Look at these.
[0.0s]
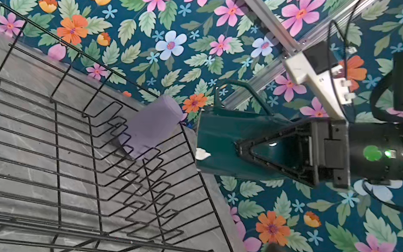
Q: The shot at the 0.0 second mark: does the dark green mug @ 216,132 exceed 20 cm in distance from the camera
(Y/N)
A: Y
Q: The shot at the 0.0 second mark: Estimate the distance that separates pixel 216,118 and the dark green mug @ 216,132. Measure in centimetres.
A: About 1.7 cm apart.
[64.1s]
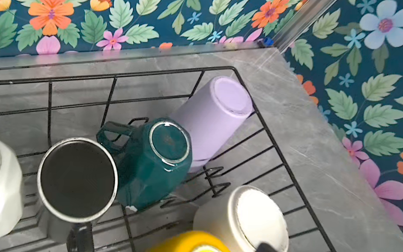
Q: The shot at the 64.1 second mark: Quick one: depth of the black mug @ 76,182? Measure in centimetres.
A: I'd say 26.1 cm.
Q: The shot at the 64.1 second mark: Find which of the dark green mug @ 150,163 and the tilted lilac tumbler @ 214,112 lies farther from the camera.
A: The tilted lilac tumbler, I'd say.
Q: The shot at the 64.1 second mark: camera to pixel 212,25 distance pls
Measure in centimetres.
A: Maybe 63.9 cm.
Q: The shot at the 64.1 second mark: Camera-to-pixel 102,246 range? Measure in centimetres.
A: Close to 36.2 cm.
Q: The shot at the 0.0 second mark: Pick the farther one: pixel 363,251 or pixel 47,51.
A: I think pixel 363,251.
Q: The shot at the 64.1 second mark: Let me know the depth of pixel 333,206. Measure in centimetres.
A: I'd say 60.9 cm.
